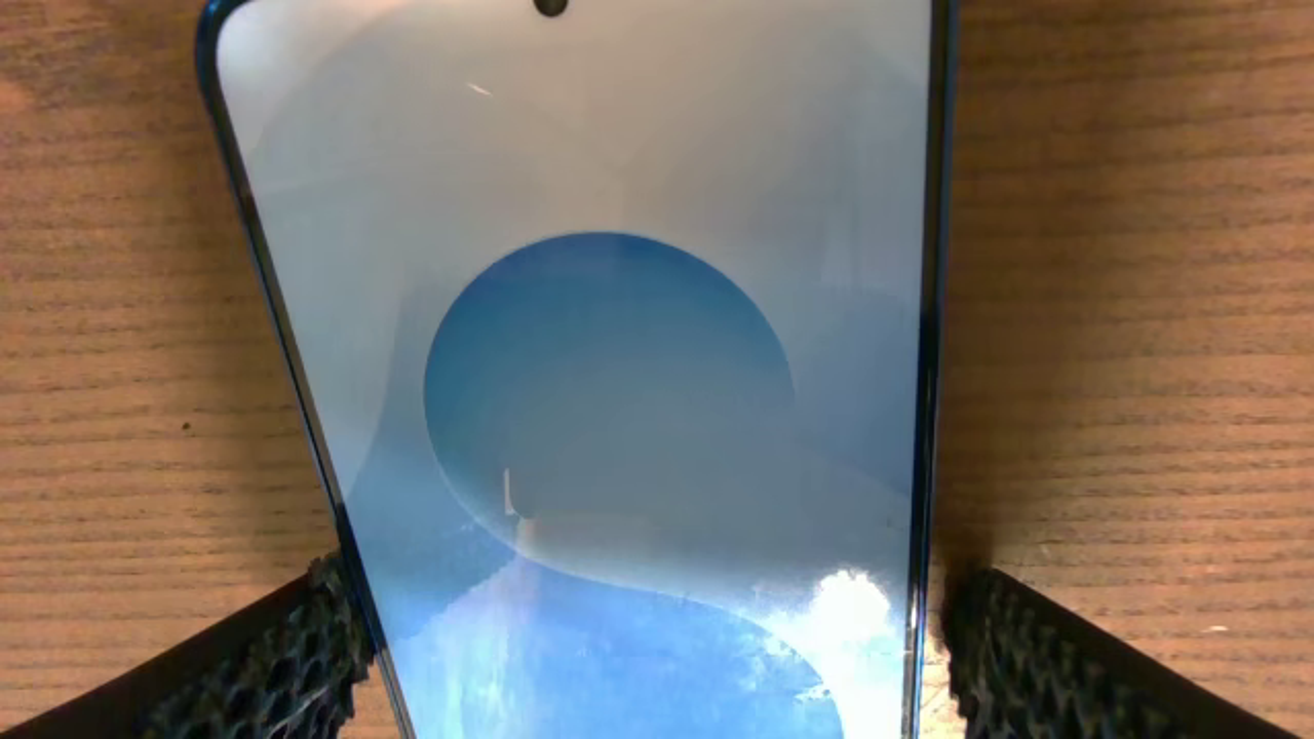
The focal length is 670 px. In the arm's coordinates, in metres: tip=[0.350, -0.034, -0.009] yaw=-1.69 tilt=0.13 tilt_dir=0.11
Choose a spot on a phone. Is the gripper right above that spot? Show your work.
Phone: at (590, 198)
Where the gripper would land: (655, 606)
Error right in the image ≈ -0.008 m
Error up in the image ≈ 0.056 m
Image right, in the arm's axes = (cos(yaw), sin(yaw)) = (cos(-1.69), sin(-1.69)) = (-0.119, -0.993)
Image up, in the arm's axes = (-sin(yaw), cos(yaw)) = (0.993, -0.119)
Move = error right × image right + error up × image up = -0.008 × (-0.119, -0.993) + 0.056 × (0.993, -0.119) = (0.057, 0.001) m
New position = tip + move = (0.350, -0.034) + (0.057, 0.001) = (0.407, -0.033) m
Length of the move = √(0.057² + 0.001²) = 0.057 m
Lined up (within 0.02 m)? 0.057 ≥ 0.02, so no
